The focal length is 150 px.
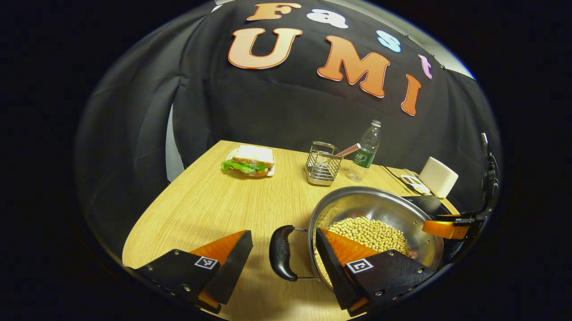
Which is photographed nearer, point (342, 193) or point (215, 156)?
point (342, 193)

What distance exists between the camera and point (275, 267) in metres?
0.09

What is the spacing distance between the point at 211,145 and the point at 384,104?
957 millimetres

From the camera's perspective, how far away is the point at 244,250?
108 millimetres

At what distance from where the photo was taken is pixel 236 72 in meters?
0.49

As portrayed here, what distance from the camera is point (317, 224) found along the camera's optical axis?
178 millimetres

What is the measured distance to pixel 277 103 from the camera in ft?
1.89

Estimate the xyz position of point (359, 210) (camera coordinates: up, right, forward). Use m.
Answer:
(-0.108, 0.151, 0.250)

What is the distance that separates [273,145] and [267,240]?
1.784 feet

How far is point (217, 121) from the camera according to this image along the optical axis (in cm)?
61.9

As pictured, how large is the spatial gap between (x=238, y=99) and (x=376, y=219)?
696 mm

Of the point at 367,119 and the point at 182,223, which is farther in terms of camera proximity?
the point at 367,119

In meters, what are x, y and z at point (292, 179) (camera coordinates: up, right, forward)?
(-0.047, 0.019, 0.385)

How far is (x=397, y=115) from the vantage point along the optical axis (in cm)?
57.3

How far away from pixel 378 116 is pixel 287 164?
567 mm

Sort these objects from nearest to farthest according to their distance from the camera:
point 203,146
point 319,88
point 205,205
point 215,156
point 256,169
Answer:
point 205,205, point 256,169, point 215,156, point 319,88, point 203,146

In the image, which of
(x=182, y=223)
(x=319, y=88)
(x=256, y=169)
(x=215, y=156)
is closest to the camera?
(x=182, y=223)

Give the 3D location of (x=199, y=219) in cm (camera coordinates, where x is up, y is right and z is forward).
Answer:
(-10.7, -14.5, 19.2)

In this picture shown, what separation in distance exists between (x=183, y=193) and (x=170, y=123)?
50.3cm

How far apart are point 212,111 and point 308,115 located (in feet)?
1.53

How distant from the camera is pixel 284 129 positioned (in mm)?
642

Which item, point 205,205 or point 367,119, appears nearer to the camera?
point 205,205

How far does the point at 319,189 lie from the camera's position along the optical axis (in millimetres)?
359
